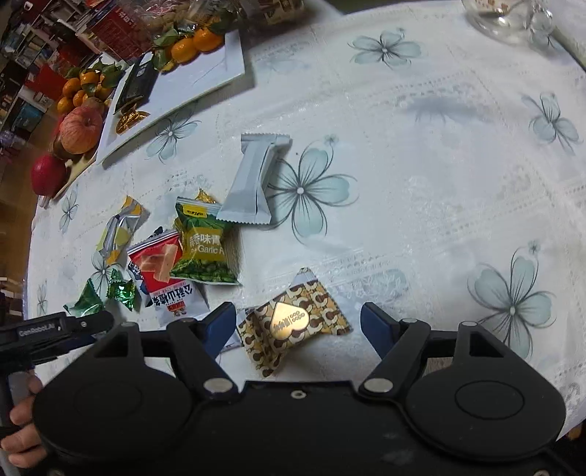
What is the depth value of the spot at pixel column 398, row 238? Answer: ~0.182 m
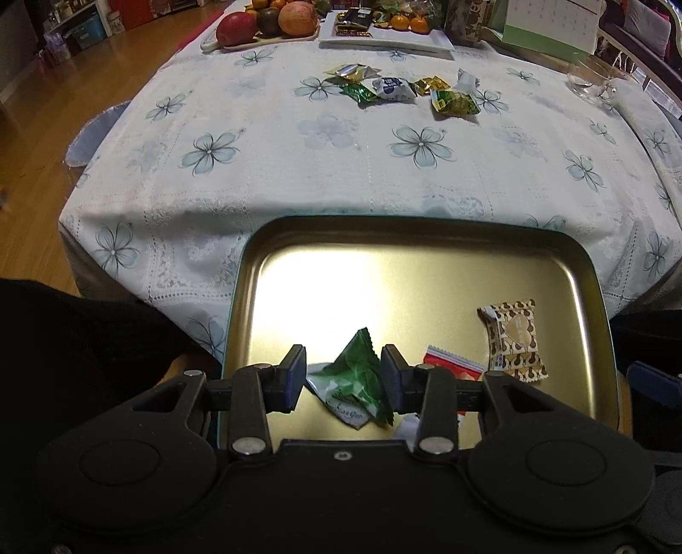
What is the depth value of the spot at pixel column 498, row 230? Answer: ~0.257 m
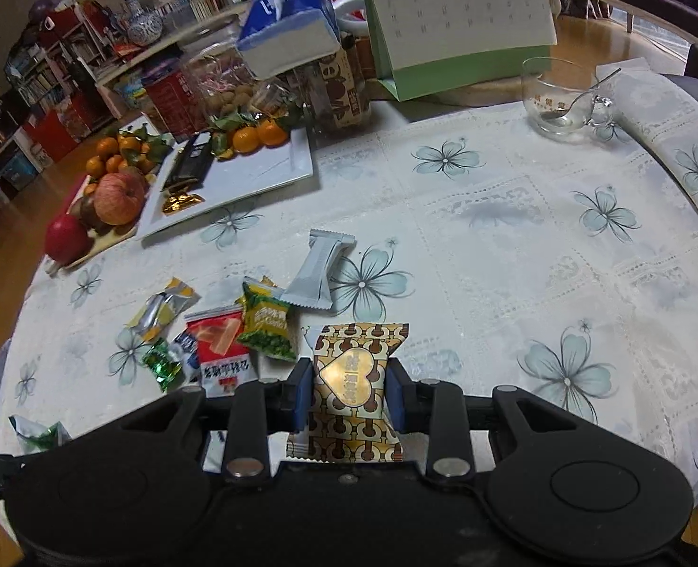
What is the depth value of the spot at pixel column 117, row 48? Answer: ~1.696 m
